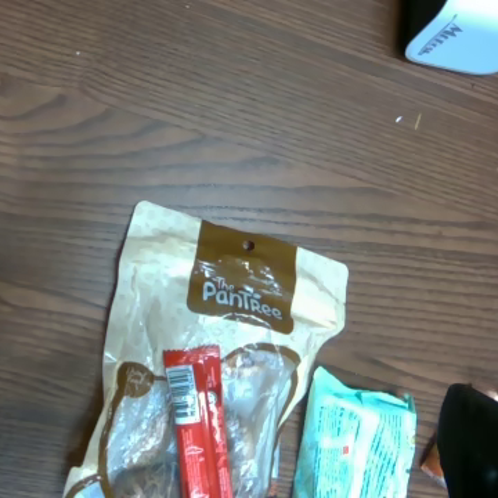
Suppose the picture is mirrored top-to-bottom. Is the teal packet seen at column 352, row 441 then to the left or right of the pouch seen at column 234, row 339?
right

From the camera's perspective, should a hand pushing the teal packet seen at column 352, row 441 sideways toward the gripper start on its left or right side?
right

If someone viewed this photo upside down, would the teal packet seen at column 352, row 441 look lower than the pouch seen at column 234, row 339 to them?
no

